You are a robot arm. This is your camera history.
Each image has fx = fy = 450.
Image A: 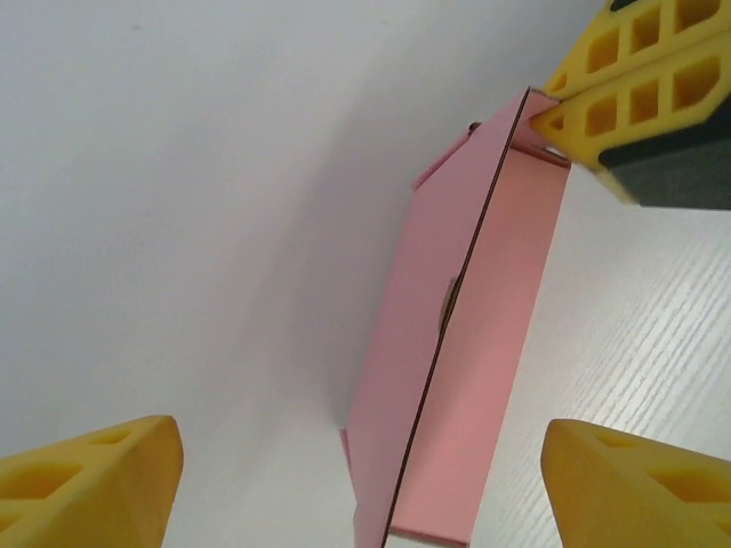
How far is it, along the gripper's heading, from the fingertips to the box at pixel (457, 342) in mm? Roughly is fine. 66 mm
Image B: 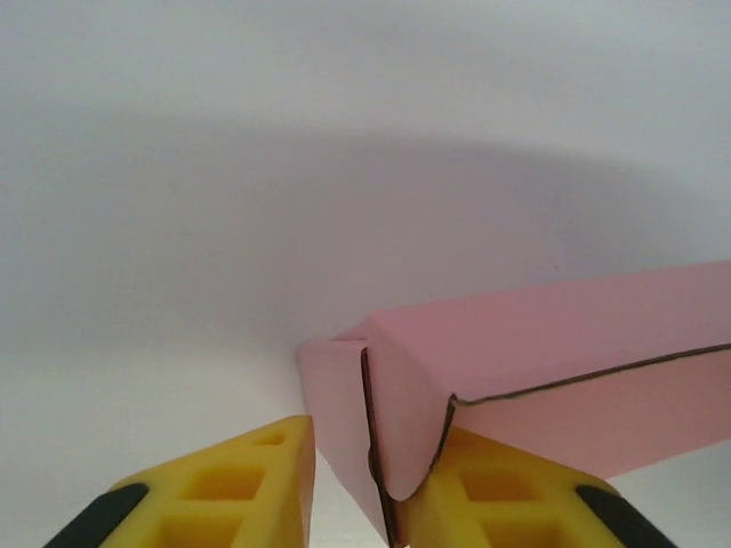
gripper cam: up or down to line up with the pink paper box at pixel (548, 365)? Up
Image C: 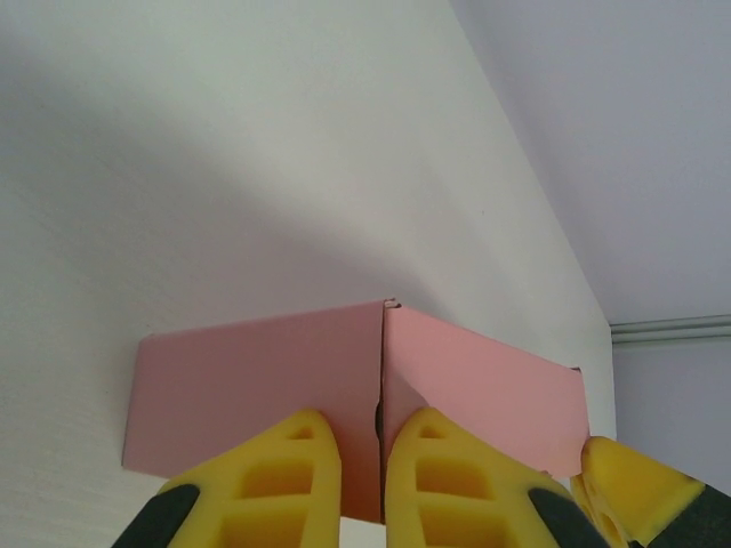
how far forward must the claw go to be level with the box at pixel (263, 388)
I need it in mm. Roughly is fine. 11 mm
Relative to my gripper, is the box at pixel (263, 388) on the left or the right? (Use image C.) Left
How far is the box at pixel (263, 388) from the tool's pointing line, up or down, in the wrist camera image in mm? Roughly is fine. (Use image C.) Up 4 mm
